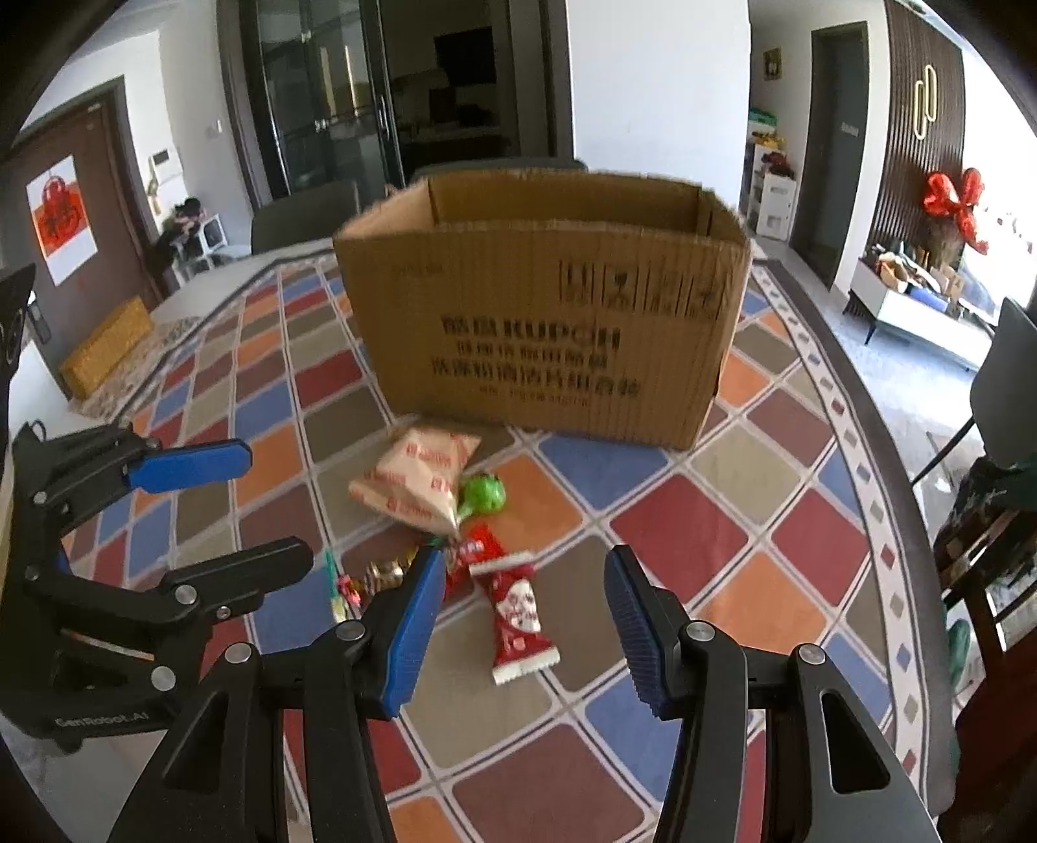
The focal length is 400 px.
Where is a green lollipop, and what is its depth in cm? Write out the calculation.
Location: (484, 496)
Edges: (461, 500), (504, 487)
Apparent size = sqrt((504 - 461)^2 + (500 - 487)^2) = 45 px
Real size ≈ 2.7 cm
Distance = focal length * real size / apparent size = 400 * 2.7 / 45 = 24.0 cm
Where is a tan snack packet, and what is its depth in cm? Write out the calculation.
Location: (412, 484)
Edges: (400, 521), (423, 429)
Apparent size = sqrt((423 - 400)^2 + (521 - 429)^2) = 95 px
Real size ≈ 5.6 cm
Distance = focal length * real size / apparent size = 400 * 5.6 / 95 = 23.6 cm
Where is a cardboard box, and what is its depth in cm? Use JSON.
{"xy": [556, 299], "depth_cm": 19.5}
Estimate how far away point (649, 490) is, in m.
0.245
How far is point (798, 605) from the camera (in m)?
0.181
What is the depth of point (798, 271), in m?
2.195
